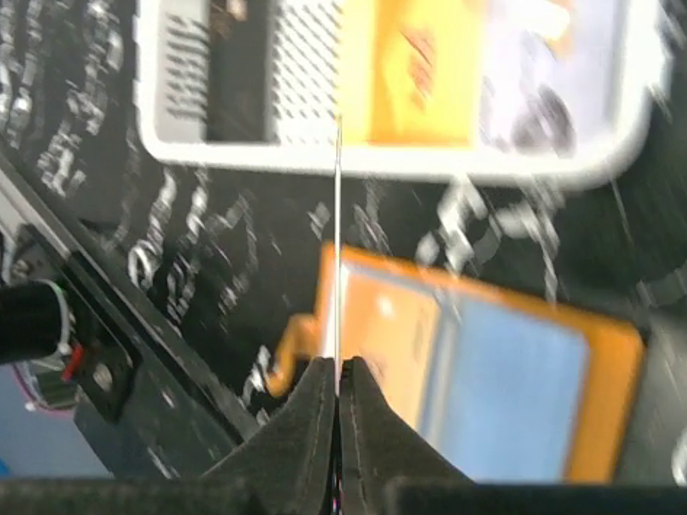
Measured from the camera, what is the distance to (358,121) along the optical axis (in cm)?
30.1

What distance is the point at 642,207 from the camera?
0.769 ft

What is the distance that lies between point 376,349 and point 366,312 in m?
0.02

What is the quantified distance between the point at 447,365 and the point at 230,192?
0.18 meters

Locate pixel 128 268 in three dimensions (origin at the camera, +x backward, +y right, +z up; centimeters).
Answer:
(-45.9, -15.6, -0.8)

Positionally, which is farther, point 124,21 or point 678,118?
point 124,21

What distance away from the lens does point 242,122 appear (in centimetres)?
37.1

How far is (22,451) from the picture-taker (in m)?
0.60

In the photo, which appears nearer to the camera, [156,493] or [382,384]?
[156,493]

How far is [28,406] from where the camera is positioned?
0.56 metres

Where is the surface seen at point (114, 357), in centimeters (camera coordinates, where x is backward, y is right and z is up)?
(-47.1, -17.2, -7.5)

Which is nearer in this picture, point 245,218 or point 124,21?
point 245,218

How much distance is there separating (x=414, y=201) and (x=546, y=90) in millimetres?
82

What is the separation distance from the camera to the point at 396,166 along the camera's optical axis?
267 millimetres

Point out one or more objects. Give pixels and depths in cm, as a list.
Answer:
- basket (165, 18): 35.7 cm

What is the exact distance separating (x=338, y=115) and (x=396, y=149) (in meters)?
0.04

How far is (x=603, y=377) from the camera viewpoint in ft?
0.78

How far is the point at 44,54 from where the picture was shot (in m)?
0.52
